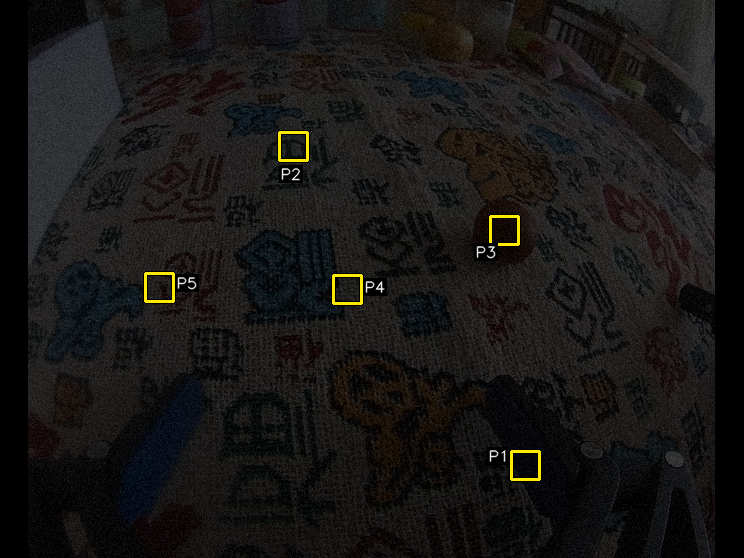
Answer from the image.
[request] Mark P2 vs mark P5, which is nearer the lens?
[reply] Mark P5.
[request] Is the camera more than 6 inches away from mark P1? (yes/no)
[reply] No.
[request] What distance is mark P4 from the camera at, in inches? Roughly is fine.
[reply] 6 inches.
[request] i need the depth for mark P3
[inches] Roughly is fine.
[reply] 6 inches.
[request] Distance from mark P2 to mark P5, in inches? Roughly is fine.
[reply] 5 inches.
